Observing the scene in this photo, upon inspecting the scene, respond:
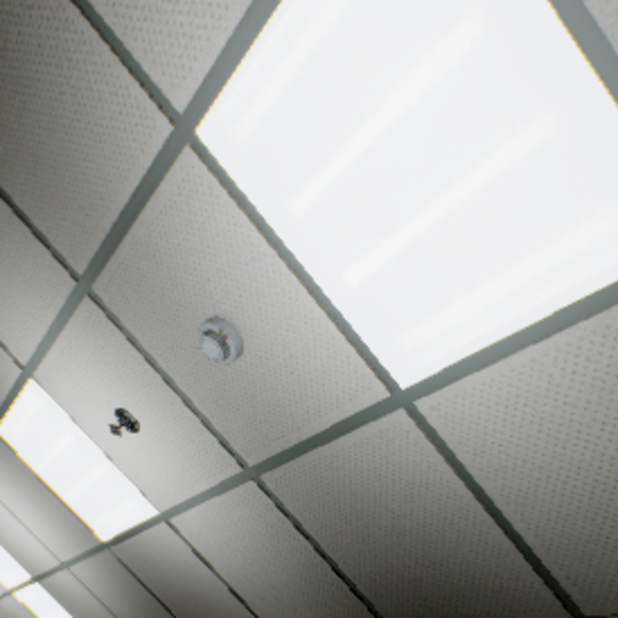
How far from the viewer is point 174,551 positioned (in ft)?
12.7

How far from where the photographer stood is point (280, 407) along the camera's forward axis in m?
2.61

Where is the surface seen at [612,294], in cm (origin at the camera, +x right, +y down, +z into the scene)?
(70, -2, 169)

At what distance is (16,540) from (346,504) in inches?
154

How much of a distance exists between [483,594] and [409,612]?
1.54 feet

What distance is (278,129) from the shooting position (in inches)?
78.8

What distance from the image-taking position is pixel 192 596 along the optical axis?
13.4 ft

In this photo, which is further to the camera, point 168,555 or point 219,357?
point 168,555

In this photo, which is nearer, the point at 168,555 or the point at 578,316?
the point at 578,316

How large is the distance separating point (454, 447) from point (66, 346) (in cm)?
190

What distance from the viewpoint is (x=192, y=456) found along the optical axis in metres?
3.18

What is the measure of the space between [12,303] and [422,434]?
2.07 metres

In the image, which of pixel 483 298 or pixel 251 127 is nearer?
pixel 483 298

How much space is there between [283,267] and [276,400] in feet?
1.90

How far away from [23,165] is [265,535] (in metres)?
1.79

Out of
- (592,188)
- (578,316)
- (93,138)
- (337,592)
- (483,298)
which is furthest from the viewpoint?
(337,592)

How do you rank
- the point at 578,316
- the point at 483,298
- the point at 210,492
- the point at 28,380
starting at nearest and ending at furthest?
the point at 578,316, the point at 483,298, the point at 210,492, the point at 28,380

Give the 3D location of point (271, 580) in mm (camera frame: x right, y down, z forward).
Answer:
(-186, 1359, 3396)

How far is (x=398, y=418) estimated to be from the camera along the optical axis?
2284 mm

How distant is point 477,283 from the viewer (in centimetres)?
187

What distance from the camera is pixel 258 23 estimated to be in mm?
1901

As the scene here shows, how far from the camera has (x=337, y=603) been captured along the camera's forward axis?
314cm

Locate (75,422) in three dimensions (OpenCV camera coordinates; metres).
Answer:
(-1.21, 0.61, 3.71)
